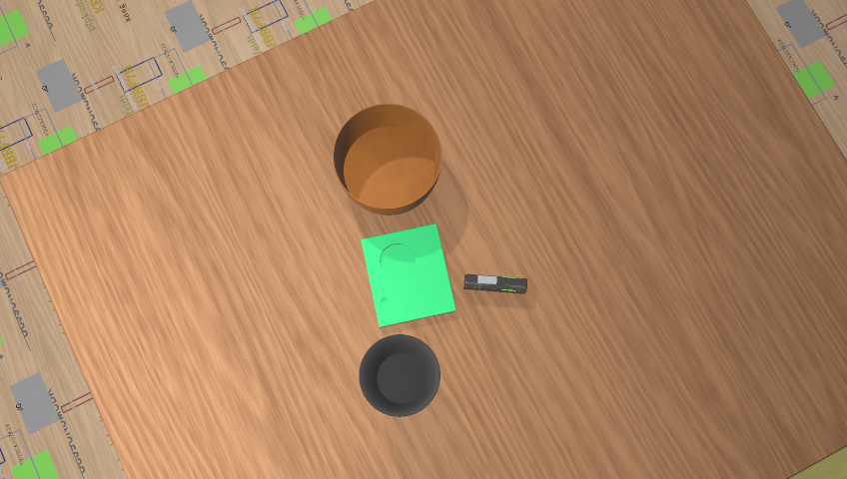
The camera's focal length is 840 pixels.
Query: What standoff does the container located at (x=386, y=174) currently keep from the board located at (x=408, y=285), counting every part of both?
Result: 21 mm
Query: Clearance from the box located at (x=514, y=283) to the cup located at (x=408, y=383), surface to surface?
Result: 94 mm
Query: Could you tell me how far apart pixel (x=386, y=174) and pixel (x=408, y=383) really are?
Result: 263 mm
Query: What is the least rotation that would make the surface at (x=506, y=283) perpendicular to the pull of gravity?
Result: 0 deg
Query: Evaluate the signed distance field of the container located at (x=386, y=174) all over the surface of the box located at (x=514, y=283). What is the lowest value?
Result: 102 mm
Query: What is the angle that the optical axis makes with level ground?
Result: 79 deg
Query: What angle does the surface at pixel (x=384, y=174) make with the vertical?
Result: 90 deg
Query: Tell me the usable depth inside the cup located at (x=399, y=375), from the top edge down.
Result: 101 mm
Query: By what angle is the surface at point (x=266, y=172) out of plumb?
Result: 90 deg
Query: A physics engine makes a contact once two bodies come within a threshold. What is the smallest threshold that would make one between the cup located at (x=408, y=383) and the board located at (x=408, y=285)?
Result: 31 mm
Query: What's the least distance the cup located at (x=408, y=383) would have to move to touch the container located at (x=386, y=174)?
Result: 152 mm
